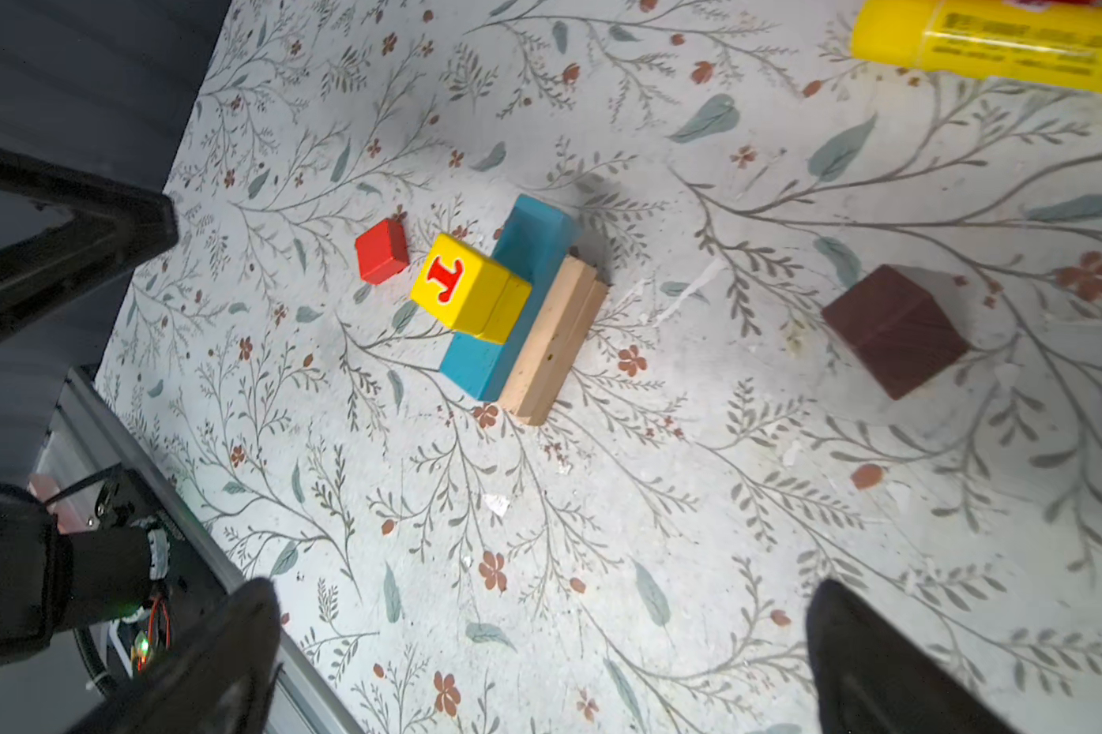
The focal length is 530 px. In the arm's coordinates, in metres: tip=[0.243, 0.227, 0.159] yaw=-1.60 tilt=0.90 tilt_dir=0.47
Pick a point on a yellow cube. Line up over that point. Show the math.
Yellow cube: pixel (473, 294)
Spot straight below the gripper: (727, 529)
Gap right in the image ≈ -0.070 m
Gap up in the image ≈ 0.084 m
Image right, in the arm's axes = (cos(yaw), sin(yaw)) = (cos(-1.60), sin(-1.60)) = (-0.029, -1.000)
Image up, in the arm's axes = (-sin(yaw), cos(yaw)) = (1.000, -0.029)
Move = gap right × image right + gap up × image up = -0.070 × (-0.029, -1.000) + 0.084 × (1.000, -0.029) = (0.086, 0.068) m
New position = tip + move = (0.243, 0.227) + (0.086, 0.068) = (0.329, 0.295) m
Length of the move = √(0.086² + 0.068²) = 0.110 m
Lined up already (within 0.02 m)? 0.110 ≥ 0.02, so no
